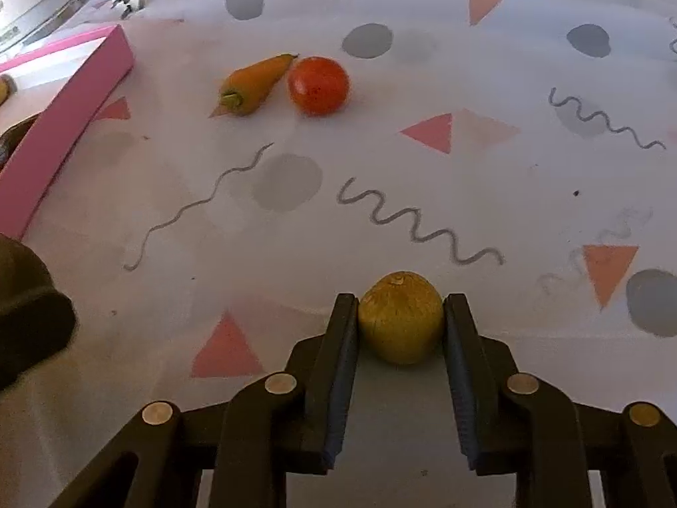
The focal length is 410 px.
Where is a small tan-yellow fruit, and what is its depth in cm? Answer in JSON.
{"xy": [401, 318], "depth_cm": 10.8}
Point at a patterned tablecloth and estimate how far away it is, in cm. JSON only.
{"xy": [542, 165], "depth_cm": 17.1}
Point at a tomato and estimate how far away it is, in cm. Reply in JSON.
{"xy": [317, 85], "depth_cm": 18.1}
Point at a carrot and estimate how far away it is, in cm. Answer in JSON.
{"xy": [254, 83], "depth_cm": 18.9}
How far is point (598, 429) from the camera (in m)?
0.067
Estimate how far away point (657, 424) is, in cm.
6.1
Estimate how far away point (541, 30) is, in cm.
23.1
